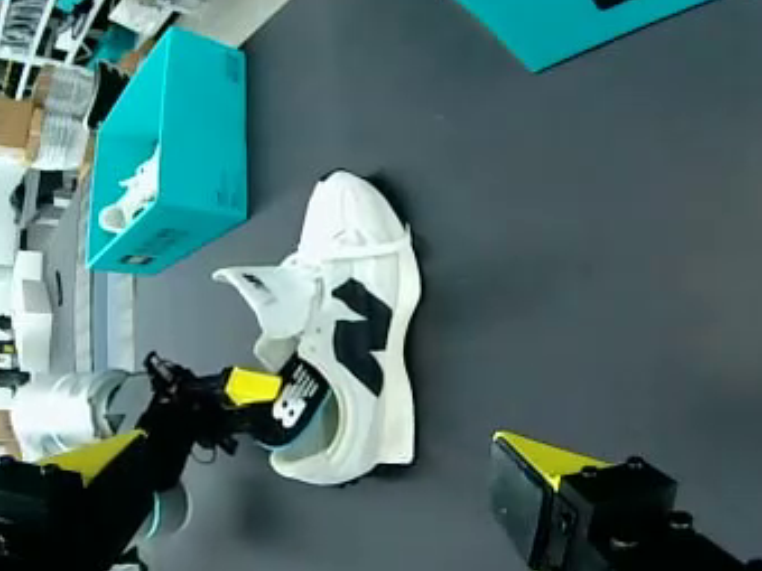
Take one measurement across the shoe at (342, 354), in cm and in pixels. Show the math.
Physical size ~ 23.1 cm
Edge pixels: (303, 227), (376, 464)
Apparent size = sqrt((376 - 303)**2 + (464 - 227)**2) = 248 px
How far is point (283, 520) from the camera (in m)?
0.533
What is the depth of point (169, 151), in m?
0.579
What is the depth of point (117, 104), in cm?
78.9
